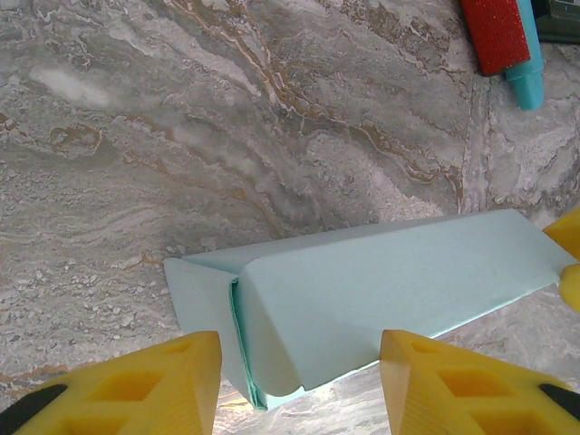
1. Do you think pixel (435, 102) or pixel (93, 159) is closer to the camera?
pixel (93, 159)
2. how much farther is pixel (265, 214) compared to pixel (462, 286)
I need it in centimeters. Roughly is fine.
around 9 centimetres
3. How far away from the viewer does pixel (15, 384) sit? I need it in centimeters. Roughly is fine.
around 16 centimetres
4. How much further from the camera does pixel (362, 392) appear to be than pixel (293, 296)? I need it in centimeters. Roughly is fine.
around 15 centimetres
